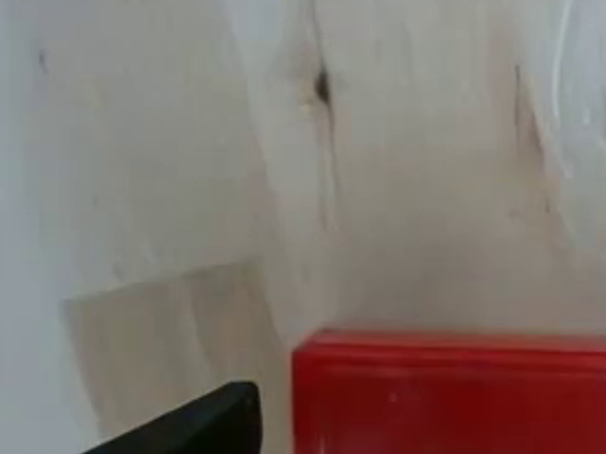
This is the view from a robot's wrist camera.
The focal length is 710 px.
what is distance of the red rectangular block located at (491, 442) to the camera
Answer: 10 centimeters
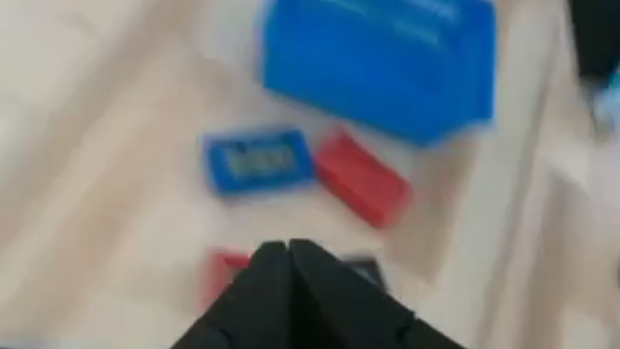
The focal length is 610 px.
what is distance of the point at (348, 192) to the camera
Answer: 39 centimeters
